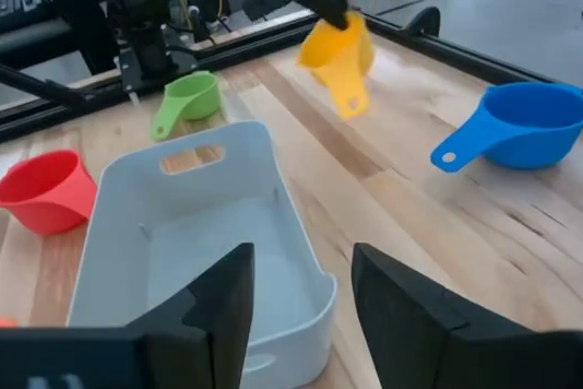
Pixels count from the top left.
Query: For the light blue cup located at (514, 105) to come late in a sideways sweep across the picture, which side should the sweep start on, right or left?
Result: left
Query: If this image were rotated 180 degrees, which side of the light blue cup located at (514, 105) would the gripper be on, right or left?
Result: right
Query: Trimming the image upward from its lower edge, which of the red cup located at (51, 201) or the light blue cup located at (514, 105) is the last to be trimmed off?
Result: the light blue cup
